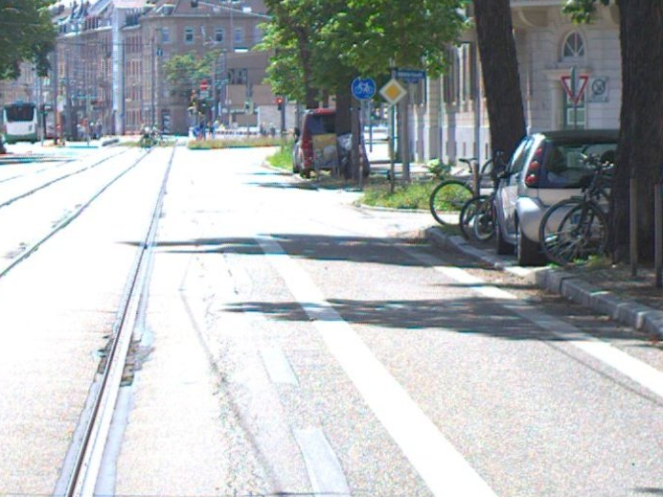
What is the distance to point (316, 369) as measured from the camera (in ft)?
63.4

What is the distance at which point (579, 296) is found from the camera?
27603 mm

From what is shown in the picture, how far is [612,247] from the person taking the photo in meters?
33.1

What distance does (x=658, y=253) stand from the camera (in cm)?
3117

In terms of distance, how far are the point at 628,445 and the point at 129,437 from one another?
2.38 metres

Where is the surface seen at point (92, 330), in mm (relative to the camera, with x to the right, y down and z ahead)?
(-1664, 570, 22873)

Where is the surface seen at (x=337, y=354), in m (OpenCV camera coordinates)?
(0.04, 0.66, 20.37)

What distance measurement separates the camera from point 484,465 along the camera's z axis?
562 inches

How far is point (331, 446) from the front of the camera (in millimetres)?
14957

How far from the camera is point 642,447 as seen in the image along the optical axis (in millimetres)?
15402

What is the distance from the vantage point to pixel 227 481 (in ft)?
45.0

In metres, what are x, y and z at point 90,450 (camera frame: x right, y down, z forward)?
(-1.09, 0.91, 14.87)

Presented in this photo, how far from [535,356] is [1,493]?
795 cm

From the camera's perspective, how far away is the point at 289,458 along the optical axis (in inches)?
574

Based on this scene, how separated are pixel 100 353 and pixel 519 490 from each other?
7.59 metres

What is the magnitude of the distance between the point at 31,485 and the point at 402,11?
5426 centimetres
